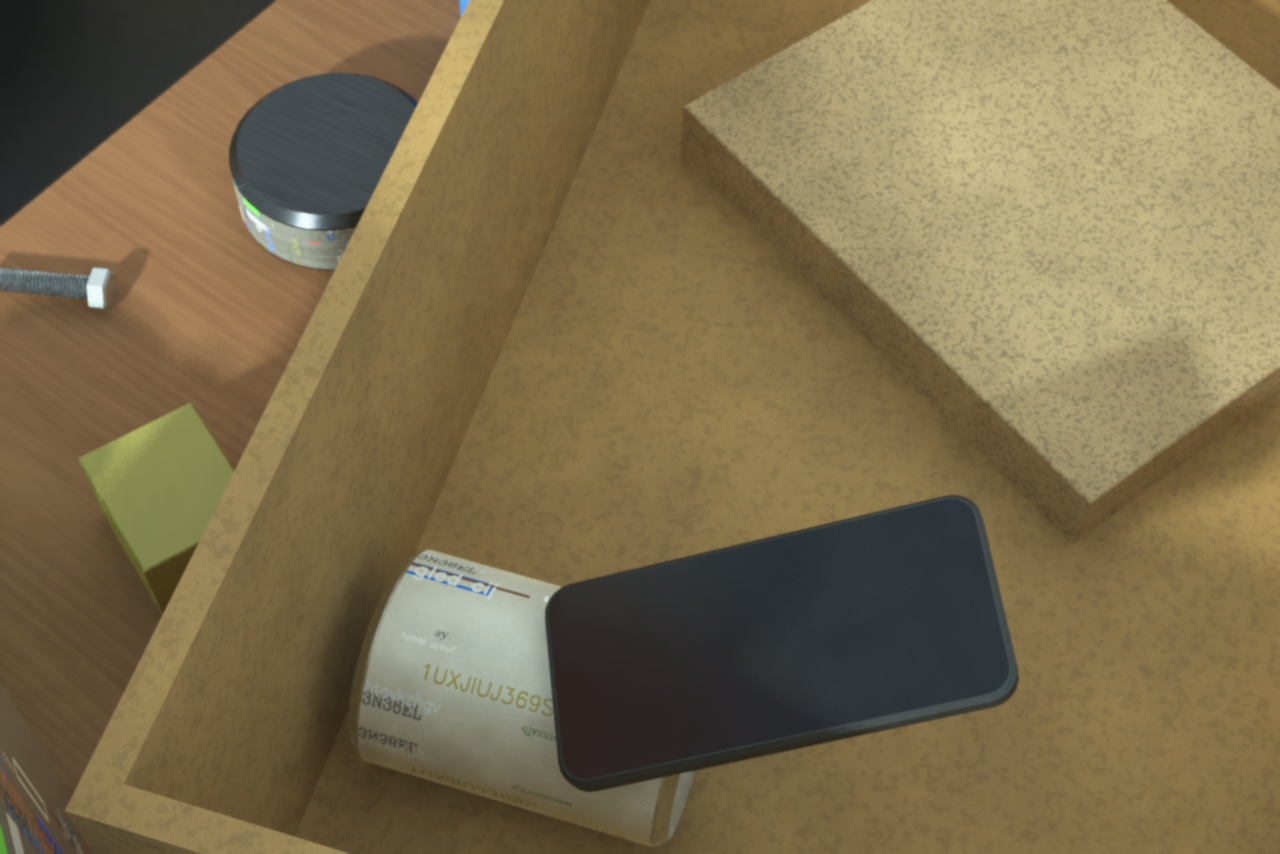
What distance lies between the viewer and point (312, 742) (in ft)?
2.040

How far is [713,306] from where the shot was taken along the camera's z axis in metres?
0.755

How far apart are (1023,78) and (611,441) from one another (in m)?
0.240

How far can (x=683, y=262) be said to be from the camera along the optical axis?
0.767 meters

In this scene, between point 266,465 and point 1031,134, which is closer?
point 266,465

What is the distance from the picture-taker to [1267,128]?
2.526 feet

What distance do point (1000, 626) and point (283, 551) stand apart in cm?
21.1

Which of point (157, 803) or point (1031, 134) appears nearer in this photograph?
point (157, 803)

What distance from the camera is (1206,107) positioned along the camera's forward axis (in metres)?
0.776

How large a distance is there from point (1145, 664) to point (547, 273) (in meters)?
0.283

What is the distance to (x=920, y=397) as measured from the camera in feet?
2.404

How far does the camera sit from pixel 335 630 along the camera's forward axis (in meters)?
0.614

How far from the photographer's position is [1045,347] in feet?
2.320

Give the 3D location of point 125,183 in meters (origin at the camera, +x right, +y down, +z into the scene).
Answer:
(-0.220, -0.104, 0.789)

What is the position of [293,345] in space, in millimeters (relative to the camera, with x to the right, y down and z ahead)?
(-140, -33, 745)

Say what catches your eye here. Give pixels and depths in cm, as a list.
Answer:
- can [315, 162]: 75.2 cm
- block [160, 494]: 66.0 cm

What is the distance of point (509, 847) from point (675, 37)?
0.386m

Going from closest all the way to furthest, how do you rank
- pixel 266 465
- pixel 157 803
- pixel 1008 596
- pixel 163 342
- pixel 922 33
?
pixel 157 803
pixel 266 465
pixel 1008 596
pixel 163 342
pixel 922 33
